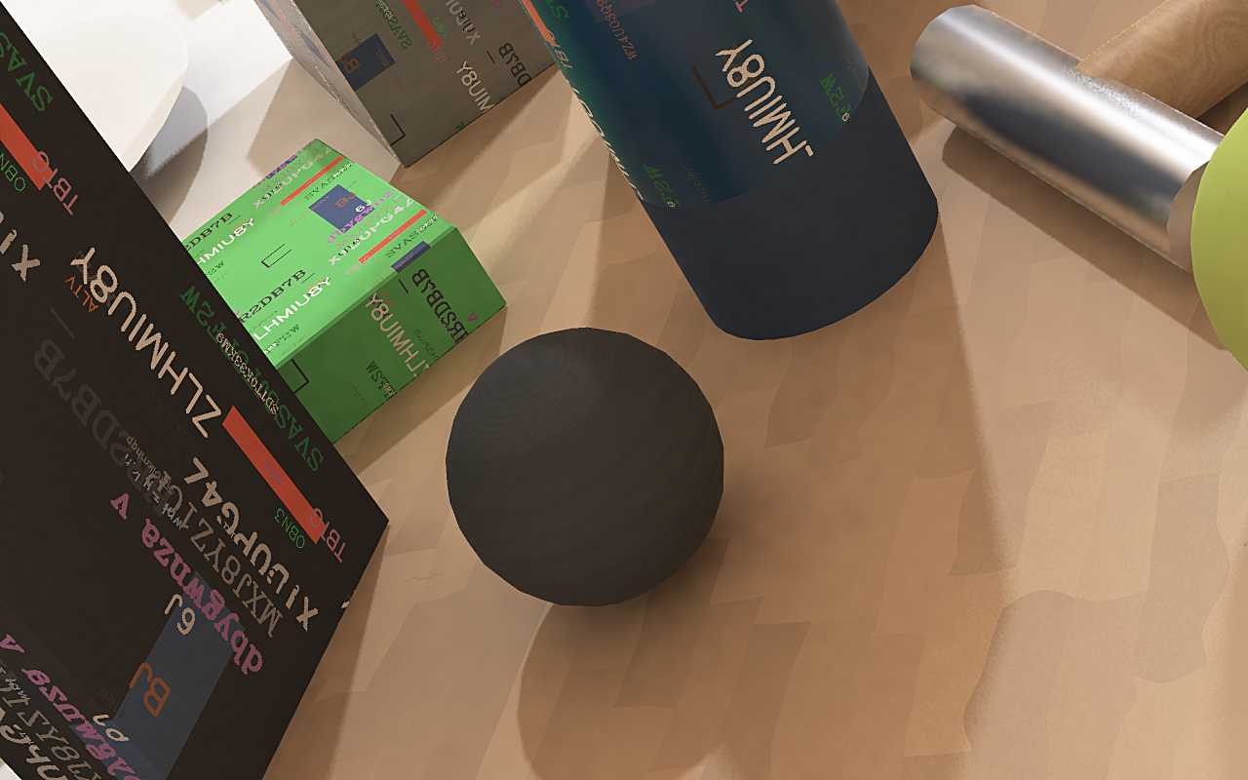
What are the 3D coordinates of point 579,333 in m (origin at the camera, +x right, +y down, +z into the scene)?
(-0.009, -0.011, 0.461)

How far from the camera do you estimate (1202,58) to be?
494mm

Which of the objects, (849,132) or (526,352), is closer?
(526,352)

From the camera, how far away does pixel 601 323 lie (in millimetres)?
566

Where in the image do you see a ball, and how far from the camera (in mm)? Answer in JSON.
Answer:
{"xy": [585, 467], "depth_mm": 442}

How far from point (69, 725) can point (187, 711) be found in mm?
25

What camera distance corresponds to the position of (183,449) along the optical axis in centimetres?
48.8

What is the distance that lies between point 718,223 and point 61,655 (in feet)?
0.55

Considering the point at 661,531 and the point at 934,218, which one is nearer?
the point at 661,531

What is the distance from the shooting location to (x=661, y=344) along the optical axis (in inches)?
21.47

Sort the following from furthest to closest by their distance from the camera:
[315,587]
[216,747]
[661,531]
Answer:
[315,587] > [216,747] > [661,531]

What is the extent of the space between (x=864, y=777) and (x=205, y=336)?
0.18 meters

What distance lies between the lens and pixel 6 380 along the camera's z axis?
1.471ft

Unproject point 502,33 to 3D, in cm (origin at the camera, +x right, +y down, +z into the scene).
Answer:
(-3.6, -10.4, 67.7)

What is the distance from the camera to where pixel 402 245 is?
1.918 ft

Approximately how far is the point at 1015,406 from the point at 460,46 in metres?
0.26

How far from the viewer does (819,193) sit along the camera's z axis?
501mm

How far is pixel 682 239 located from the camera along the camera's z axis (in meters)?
0.52
